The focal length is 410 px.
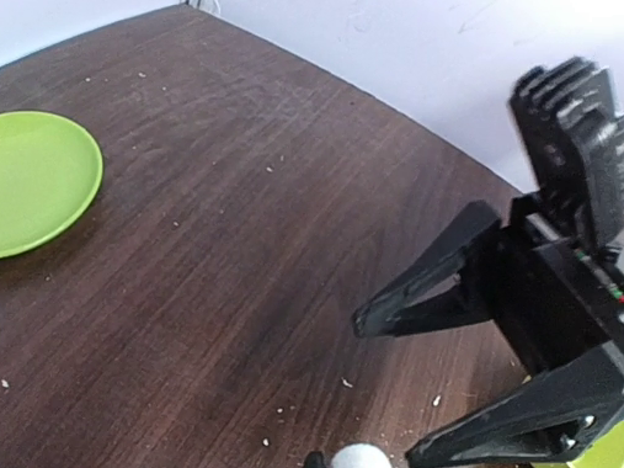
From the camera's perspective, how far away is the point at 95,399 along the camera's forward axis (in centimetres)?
19.1

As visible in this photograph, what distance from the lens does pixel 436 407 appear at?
25.9 centimetres

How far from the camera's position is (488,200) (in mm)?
465

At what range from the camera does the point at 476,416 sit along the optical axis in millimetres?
119

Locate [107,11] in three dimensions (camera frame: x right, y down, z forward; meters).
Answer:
(-0.275, -0.299, 0.458)

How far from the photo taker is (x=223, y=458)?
196mm

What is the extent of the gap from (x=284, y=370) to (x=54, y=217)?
0.184 m

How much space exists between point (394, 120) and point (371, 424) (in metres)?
0.385

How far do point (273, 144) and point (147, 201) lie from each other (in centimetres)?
14.2

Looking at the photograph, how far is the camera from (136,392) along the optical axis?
7.99 inches

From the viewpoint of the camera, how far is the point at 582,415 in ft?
0.341

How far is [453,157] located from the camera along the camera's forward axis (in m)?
0.502

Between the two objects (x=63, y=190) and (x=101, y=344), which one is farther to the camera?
(x=63, y=190)

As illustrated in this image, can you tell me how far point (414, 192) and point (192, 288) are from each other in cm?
25.3

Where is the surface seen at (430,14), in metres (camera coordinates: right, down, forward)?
(0.157, -0.301, 0.497)

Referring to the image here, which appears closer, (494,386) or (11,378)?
(11,378)

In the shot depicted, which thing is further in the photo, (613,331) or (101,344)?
(101,344)

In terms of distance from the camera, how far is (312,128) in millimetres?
428

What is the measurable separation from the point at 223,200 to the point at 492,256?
21.1 cm

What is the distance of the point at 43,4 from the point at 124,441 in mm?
458

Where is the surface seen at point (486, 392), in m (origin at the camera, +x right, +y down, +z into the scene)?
(0.133, 0.119, 0.280)

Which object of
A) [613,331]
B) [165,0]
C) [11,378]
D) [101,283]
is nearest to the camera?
[613,331]

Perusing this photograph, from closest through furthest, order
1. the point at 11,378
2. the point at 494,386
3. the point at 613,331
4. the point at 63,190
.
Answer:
the point at 613,331, the point at 11,378, the point at 63,190, the point at 494,386
